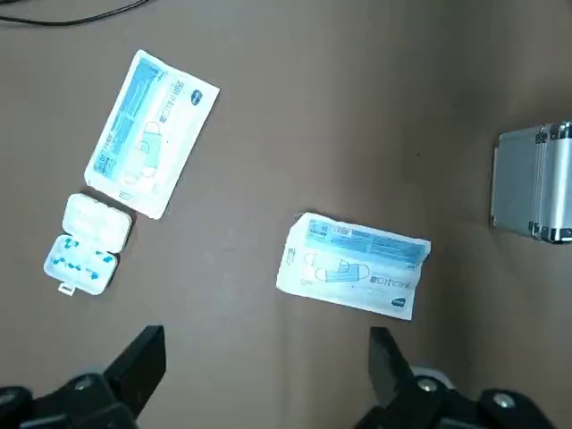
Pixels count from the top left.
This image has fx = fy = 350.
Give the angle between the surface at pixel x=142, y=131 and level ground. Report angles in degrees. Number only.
1
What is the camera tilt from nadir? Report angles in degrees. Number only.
6
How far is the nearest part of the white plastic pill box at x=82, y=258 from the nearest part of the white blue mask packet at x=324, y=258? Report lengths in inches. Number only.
10.4
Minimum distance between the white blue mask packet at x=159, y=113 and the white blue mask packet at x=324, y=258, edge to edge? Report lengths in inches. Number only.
8.2
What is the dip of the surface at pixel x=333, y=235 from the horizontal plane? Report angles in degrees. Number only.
2
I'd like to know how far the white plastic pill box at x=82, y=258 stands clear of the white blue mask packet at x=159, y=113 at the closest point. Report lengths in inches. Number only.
0.5
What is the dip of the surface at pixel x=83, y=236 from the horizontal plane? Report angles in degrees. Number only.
5
